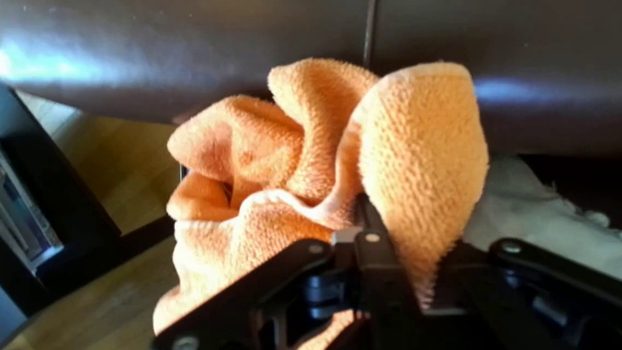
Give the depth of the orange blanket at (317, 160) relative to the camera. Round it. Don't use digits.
Eighteen centimetres.
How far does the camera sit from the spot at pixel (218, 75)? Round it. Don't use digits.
Twenty-four centimetres.
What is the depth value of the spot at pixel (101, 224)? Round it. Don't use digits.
Eighty-eight centimetres.
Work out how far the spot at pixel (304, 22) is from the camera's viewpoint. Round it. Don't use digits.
Twenty-two centimetres.
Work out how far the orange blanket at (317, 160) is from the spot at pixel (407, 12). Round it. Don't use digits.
Ten centimetres.
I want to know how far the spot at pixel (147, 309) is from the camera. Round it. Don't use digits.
One hundred twenty-three centimetres.
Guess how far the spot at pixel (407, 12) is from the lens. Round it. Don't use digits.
Twenty-one centimetres.
